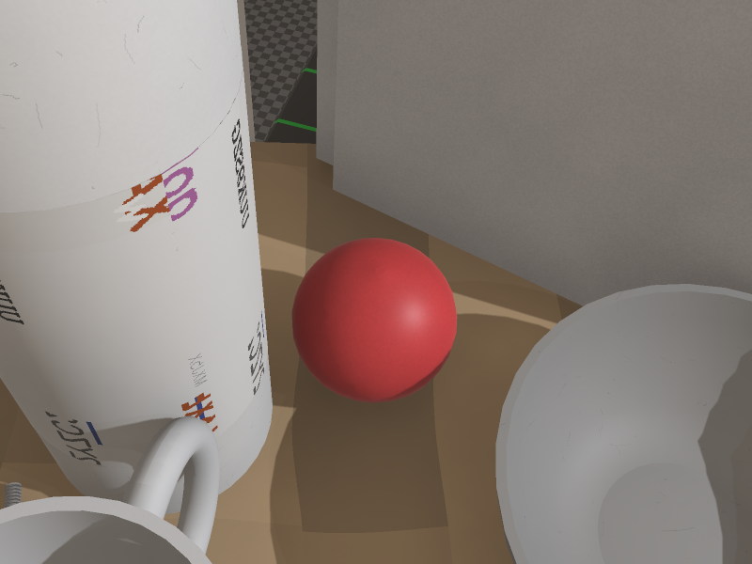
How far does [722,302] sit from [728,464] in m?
0.059

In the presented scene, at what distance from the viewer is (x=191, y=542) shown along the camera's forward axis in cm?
15.5

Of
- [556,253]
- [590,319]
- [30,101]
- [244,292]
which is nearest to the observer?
[30,101]

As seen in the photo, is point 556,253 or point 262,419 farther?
point 556,253

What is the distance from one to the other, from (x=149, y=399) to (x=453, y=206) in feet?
0.517

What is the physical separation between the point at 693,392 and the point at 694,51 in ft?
0.397

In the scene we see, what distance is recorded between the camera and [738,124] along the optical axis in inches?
8.88

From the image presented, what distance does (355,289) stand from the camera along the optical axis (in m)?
0.245

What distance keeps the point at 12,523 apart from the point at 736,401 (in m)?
0.230

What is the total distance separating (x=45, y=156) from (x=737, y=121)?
0.616 feet

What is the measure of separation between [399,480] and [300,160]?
6.10 inches

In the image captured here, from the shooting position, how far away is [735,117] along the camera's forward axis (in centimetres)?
22.5

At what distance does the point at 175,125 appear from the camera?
136 mm

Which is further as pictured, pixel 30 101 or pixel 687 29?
pixel 687 29

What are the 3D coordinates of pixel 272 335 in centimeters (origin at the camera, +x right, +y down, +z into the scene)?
(-3.9, 2.0, 29.7)

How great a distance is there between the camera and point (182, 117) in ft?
0.447

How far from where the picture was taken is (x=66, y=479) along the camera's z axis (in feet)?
0.851

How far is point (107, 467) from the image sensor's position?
0.223m

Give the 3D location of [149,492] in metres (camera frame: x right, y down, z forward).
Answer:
(-0.050, 0.046, 0.173)

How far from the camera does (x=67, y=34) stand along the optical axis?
110 mm

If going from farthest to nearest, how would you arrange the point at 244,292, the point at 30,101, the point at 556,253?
the point at 556,253 → the point at 244,292 → the point at 30,101

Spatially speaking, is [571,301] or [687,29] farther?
[571,301]

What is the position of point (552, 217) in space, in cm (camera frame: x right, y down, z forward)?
(6.5, -2.4, 28.9)
